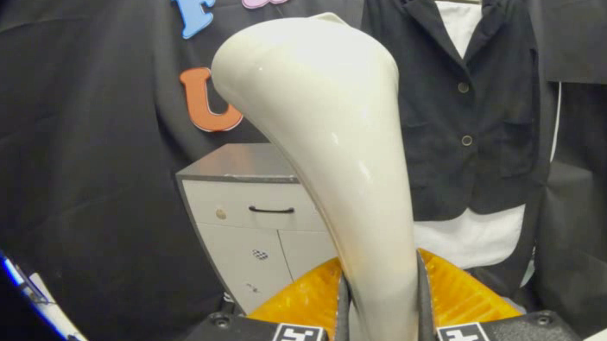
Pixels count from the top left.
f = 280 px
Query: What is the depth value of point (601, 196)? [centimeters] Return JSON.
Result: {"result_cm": 45.7}
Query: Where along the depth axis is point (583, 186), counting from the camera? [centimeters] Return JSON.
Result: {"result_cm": 54.3}
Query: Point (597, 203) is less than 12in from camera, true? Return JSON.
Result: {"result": false}
